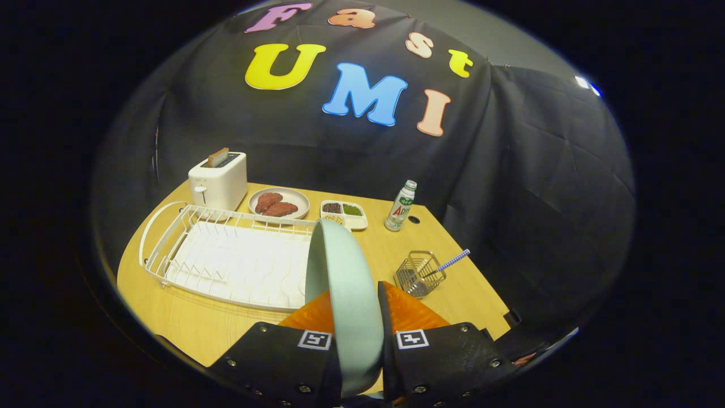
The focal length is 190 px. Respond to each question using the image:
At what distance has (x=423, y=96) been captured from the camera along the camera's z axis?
76.9 centimetres

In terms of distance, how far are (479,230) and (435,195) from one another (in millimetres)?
386

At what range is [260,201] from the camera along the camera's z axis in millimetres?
549

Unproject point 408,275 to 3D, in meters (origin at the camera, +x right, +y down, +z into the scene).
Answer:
(0.096, 0.172, 0.406)

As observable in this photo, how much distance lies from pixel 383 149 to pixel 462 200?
631mm

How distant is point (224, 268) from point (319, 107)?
75.5cm

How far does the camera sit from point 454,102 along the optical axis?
0.832 metres

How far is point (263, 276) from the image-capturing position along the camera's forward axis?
328 millimetres

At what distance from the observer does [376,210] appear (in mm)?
782

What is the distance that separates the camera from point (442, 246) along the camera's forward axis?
644 mm

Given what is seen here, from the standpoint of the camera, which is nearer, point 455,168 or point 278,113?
point 278,113

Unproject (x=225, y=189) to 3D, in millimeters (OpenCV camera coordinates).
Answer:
(-380, -67, 389)

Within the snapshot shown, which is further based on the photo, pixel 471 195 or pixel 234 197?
pixel 471 195

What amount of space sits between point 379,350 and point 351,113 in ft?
2.895

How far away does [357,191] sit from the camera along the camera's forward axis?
0.965 meters

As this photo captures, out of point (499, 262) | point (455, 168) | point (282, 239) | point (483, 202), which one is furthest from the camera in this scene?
point (455, 168)

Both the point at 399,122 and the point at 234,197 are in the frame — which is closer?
the point at 234,197

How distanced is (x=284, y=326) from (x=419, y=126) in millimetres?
1044

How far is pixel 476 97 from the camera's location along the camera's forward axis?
83.5 cm

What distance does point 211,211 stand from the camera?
366mm

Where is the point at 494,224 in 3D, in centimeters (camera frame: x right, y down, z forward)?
(72.5, 8.7, 87.4)

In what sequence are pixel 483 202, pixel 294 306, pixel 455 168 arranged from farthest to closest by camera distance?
pixel 455 168
pixel 483 202
pixel 294 306

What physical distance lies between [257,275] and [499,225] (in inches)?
43.53
